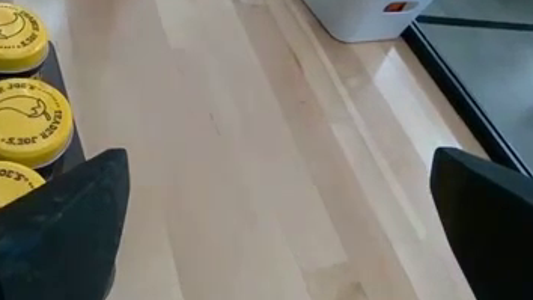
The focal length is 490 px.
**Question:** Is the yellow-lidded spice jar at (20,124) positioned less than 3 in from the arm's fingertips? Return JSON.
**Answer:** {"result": false}

